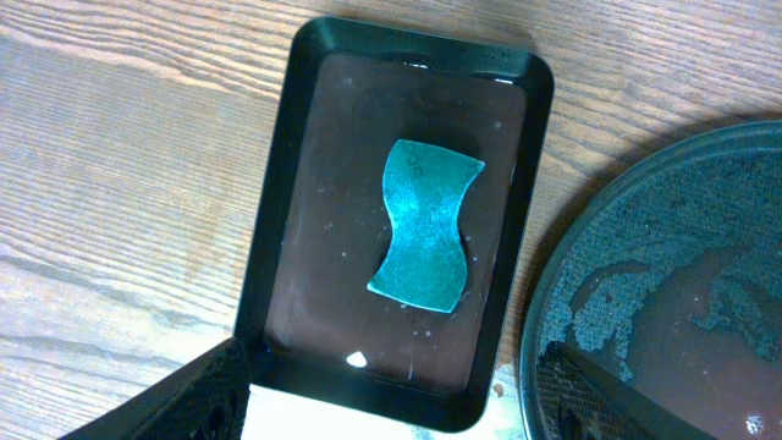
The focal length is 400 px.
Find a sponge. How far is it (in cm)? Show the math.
Pixel: (424, 226)
Opposite edges: (412, 306), (437, 146)
Span in the image = √((437 − 412)² + (306 − 146)²) = 162 px
Real span ≈ 11.7 cm
Distance from the camera = focal length × real span ÷ span in the image = 400 × 11.7 ÷ 162 = 28.9 cm
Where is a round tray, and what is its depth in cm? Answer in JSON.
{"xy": [684, 281], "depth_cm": 29.8}
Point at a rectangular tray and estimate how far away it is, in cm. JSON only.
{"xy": [275, 197], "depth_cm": 30.7}
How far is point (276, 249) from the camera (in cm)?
32.2
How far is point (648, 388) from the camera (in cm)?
30.0
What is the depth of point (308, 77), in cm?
31.9
